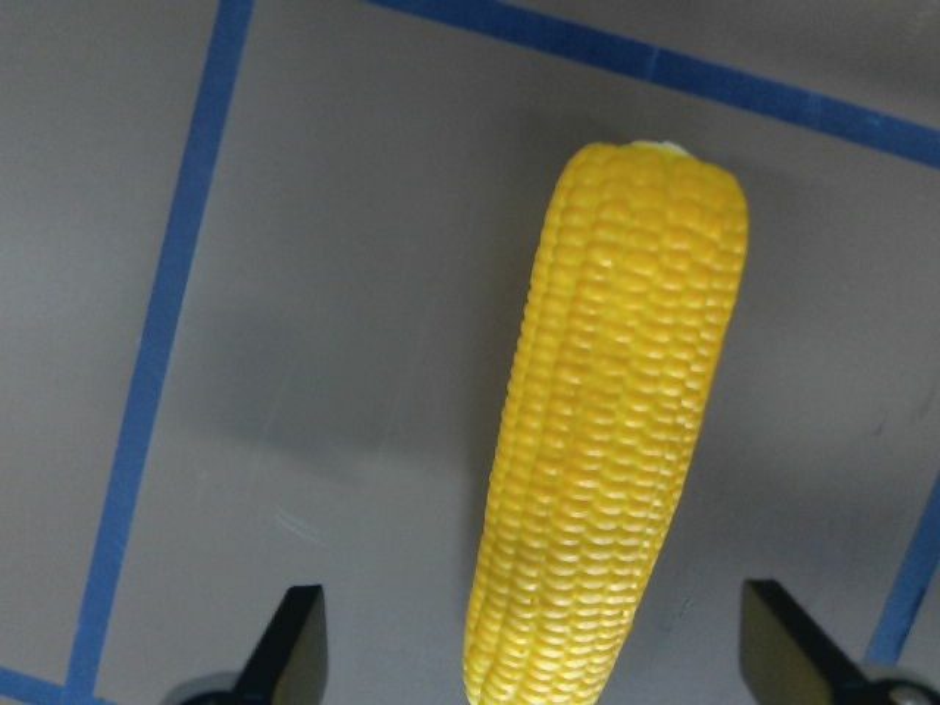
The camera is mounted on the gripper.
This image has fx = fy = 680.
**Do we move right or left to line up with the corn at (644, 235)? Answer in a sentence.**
I'd say right.

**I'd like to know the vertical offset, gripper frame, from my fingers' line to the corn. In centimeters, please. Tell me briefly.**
8.4 centimetres up in the tool frame.

